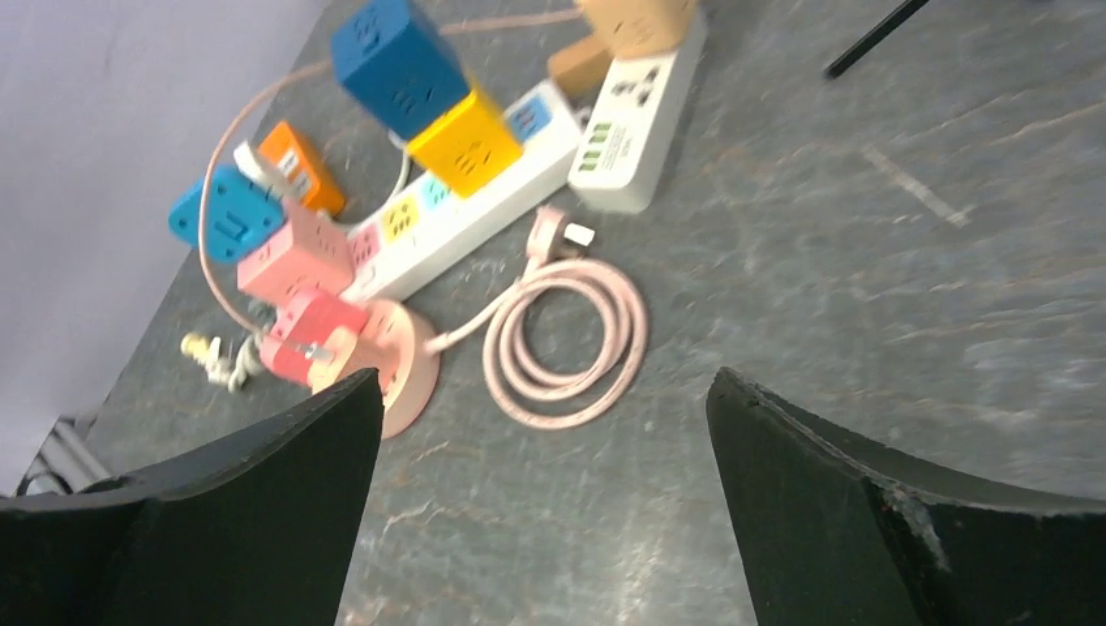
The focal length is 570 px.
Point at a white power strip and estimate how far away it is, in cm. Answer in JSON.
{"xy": [647, 85], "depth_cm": 37.0}
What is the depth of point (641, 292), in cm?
34.9
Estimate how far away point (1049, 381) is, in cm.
23.5
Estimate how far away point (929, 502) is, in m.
0.064
